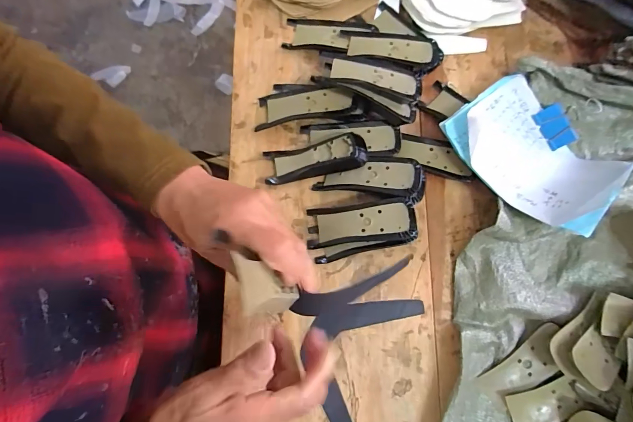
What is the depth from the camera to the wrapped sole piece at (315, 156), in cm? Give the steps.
Edges: (265, 180), (367, 156)
Physical span across the view ~ 12.3 cm
Span in pixels = sqrt((367 - 265)**2 + (180 - 156)**2) = 105 px
Focal length ~ 330 px
Distance = focal length * physical span / span in pixels = 330 * 12.3 / 105 = 38.7 cm
